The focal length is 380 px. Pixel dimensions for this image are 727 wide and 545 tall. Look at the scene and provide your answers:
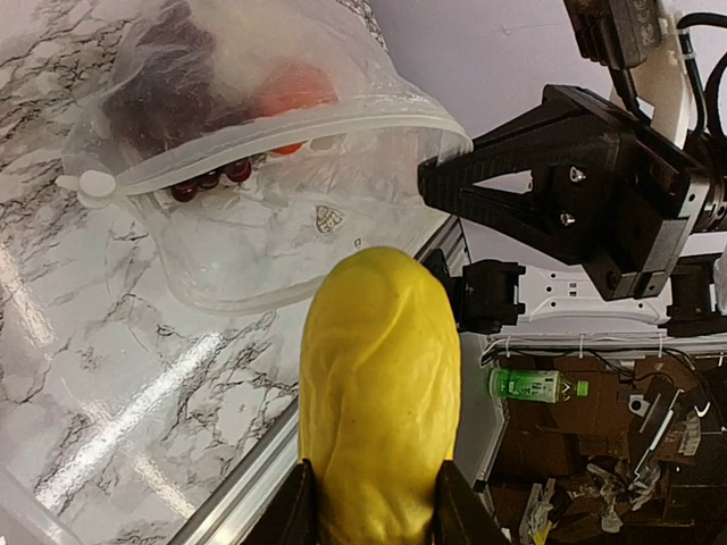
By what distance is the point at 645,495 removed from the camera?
87.81 inches

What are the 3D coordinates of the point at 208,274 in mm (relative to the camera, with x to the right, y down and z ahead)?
(-126, -5, 279)

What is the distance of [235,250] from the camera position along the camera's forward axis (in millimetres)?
301

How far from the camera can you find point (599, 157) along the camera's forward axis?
123 millimetres

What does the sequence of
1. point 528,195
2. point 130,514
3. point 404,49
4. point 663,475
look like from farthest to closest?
1. point 663,475
2. point 404,49
3. point 130,514
4. point 528,195

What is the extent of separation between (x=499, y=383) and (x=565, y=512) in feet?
9.459

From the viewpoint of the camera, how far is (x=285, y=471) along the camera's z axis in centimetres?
32.4

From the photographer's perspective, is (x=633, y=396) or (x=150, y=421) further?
(x=633, y=396)

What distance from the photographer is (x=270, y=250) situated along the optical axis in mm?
333

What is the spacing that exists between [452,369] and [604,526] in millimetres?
3657

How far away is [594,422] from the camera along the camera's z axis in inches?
88.36

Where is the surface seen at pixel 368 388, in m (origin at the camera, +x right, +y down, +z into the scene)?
(0.000, 0.023, 0.079)

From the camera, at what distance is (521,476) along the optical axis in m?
2.731

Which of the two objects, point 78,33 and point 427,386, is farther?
point 78,33

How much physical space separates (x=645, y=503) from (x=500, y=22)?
3510 mm

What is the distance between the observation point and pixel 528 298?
0.423m

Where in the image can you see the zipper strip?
[284,131]

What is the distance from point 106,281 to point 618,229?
0.949 ft
